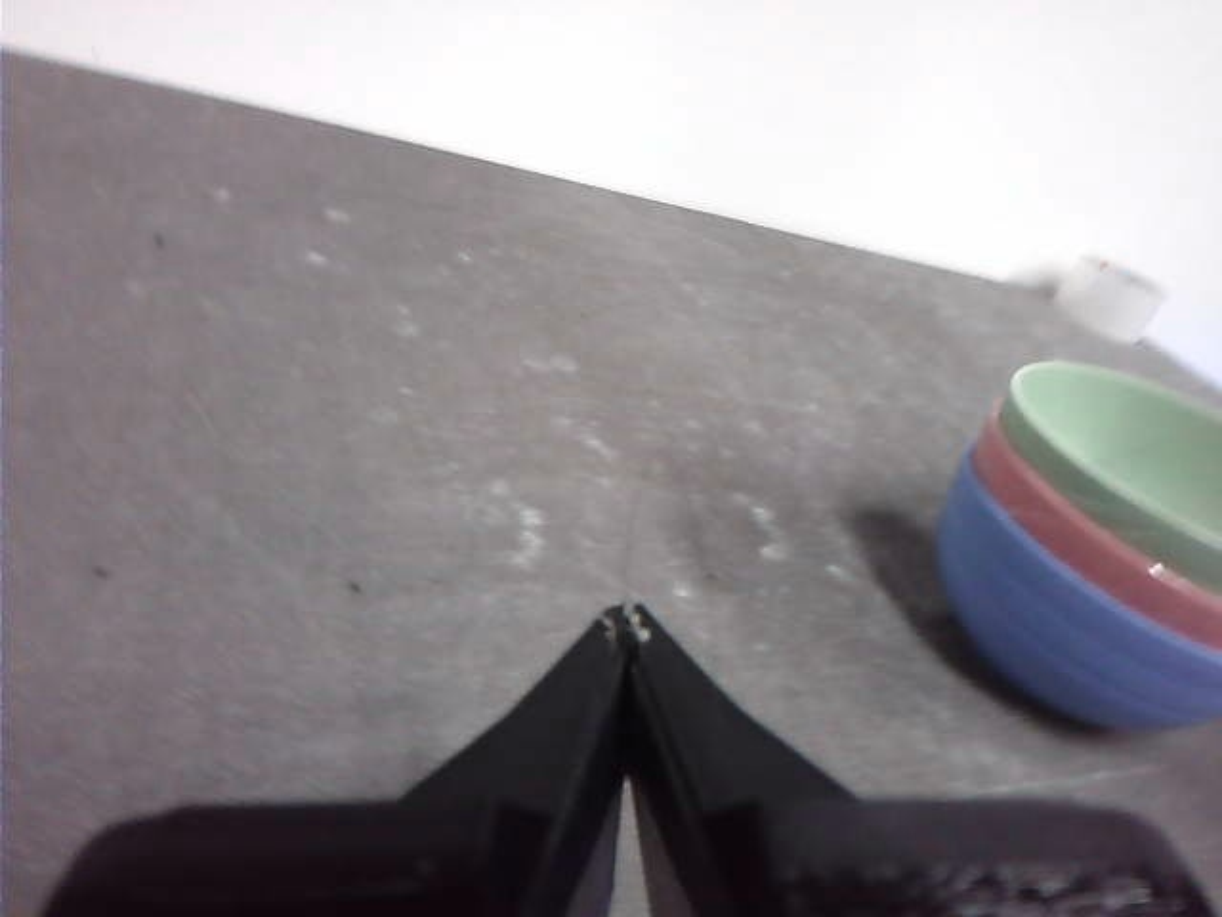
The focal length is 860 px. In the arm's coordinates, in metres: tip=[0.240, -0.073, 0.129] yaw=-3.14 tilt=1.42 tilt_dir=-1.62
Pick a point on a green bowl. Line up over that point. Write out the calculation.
Green bowl: at (1131, 459)
Going straight down, the gripper lands: below the picture
Offset right in the picture ≈ 0.266 m
Offset up in the picture ≈ 0.263 m
Picture right, in the arm's axes = (cos(yaw), sin(yaw)) = (cos(-3.14), sin(-3.14)) = (-1.000, -0.002)
Picture up, in the arm's axes = (-sin(yaw), cos(yaw)) = (0.002, -1.000)
Move = offset right × picture right + offset up × picture up = 0.266 × (-1.000, -0.002) + 0.263 × (0.002, -1.000) = (-0.265, -0.264) m
Goal = tip + move = (0.240, -0.073) + (-0.265, -0.264) = (-0.025, -0.337) m
Length of the move = √((-0.265)² + (-0.264)²) = 0.374 m
Already lined up (within 0.02 m)? 0.374 ≥ 0.02, so no
